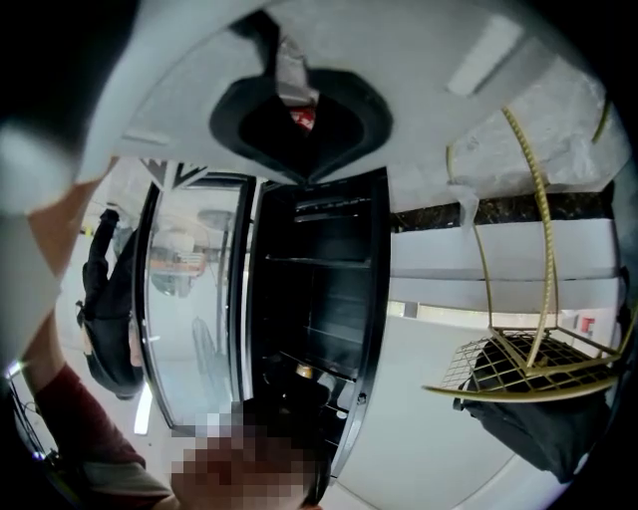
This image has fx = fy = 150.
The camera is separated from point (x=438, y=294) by 48.4cm.
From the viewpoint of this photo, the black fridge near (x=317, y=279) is 69.5cm away.
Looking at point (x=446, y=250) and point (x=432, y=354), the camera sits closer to point (x=446, y=250).
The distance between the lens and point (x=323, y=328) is 61.4cm.
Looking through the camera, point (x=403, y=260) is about 62.4cm away.
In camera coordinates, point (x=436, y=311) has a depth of 63.5cm.
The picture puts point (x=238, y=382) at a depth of 35.2cm.
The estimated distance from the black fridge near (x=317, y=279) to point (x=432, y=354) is 74.3cm.
